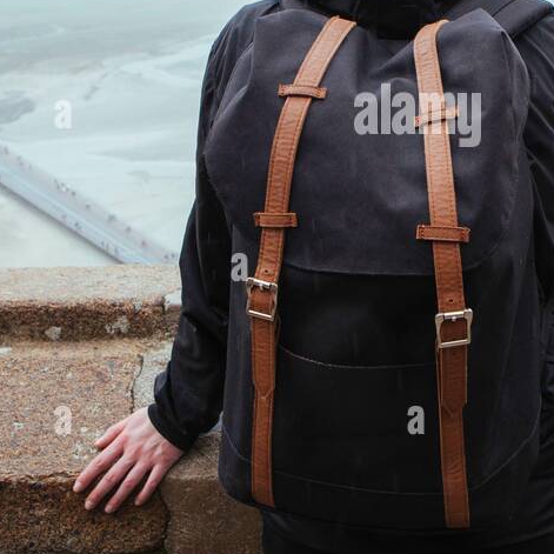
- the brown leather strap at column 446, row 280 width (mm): 25
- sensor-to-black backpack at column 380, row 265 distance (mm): 1024
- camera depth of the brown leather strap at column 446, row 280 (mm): 1018
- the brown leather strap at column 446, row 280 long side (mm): 466
